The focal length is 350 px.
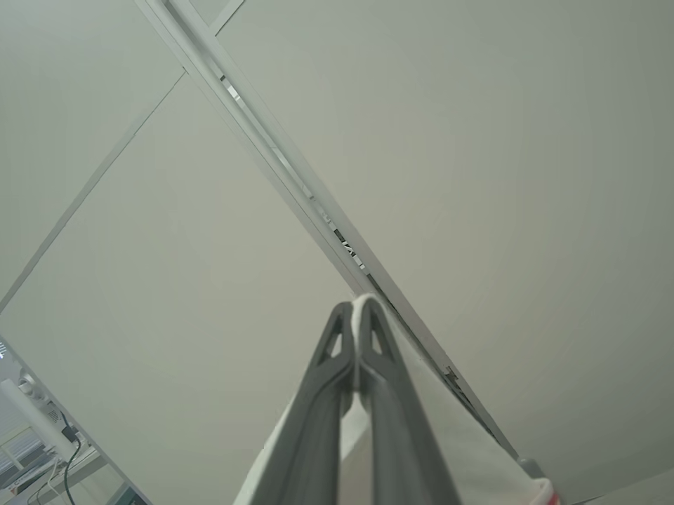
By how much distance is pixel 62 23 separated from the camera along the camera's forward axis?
620 mm

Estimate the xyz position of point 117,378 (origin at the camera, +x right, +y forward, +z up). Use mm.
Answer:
(-536, 856, -308)

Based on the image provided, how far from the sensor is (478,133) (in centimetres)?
52.9

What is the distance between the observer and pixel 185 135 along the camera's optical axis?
2.150 feet

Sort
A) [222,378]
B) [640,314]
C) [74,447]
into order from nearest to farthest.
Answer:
[640,314]
[222,378]
[74,447]

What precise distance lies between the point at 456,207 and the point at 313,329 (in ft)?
1.166

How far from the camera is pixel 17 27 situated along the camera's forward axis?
2.105 ft

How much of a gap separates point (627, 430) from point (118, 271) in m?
1.043

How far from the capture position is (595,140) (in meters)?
0.479

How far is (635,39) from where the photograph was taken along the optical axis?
1.416 ft

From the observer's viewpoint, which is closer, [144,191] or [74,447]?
[144,191]

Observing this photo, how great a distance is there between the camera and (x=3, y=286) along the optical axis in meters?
0.842

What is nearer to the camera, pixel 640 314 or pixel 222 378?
pixel 640 314

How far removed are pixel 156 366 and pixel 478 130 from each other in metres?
0.839

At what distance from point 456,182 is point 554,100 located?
0.180m

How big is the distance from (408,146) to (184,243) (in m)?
0.479

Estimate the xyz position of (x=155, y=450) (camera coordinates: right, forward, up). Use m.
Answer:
(-0.465, 0.891, -0.509)

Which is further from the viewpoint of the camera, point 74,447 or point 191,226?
point 74,447

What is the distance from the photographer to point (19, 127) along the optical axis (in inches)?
27.58

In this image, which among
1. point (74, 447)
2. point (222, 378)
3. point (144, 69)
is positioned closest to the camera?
point (144, 69)

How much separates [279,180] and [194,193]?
0.581ft

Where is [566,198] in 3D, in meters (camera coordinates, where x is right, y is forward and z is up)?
(0.354, 0.512, 0.083)

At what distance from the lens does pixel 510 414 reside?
632 mm
